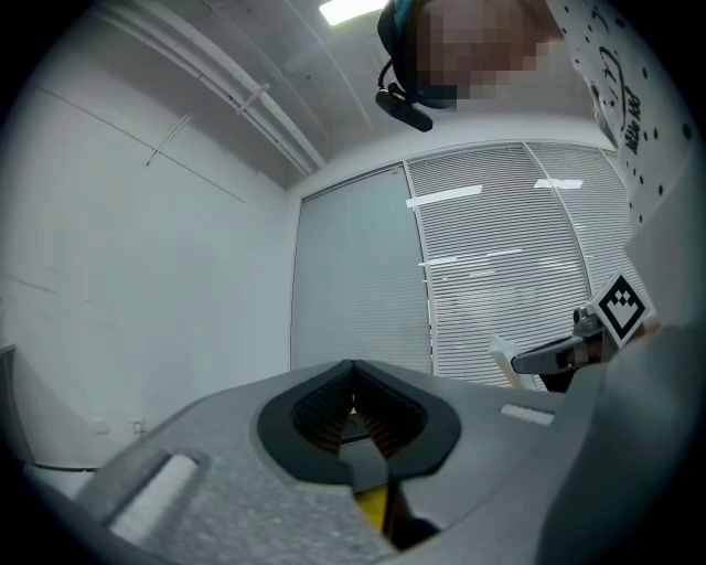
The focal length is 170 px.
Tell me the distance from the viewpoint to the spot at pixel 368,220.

About 1.271 m

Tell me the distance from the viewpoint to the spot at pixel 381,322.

About 1.044 m

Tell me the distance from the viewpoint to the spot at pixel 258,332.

About 1.256 m

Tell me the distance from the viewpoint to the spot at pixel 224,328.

About 1.027 m

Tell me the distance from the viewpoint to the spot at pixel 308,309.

About 1.314 m

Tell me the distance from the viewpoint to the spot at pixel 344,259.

About 1.276 m

